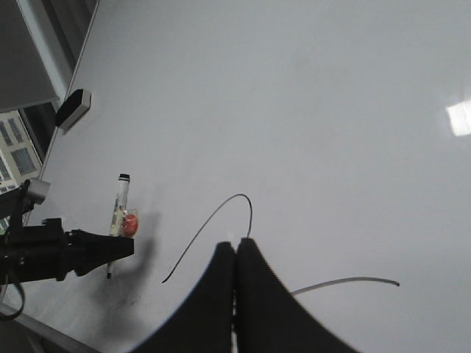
**Question:** Depth reading at the black eraser at pixel [71, 108]?
**Answer:** 73.5 cm

**Question:** Does a 9 cm opening suffice to grasp the black eraser at pixel [71, 108] across its width? Answer yes or no.
**Answer:** Yes

**Question:** How long is the black eraser at pixel [71, 108] please?
**Answer:** 10.1 cm

